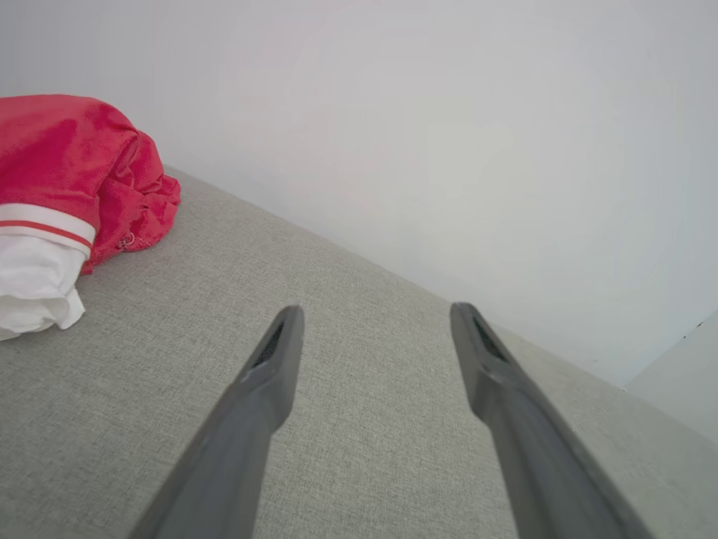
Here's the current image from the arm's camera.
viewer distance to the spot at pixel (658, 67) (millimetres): 464
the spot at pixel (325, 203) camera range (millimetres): 604
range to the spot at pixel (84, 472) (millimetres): 181
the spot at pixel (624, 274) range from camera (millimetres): 628
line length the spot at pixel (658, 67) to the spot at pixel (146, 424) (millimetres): 691
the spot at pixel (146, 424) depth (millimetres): 207
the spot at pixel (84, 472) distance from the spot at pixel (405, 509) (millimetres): 174
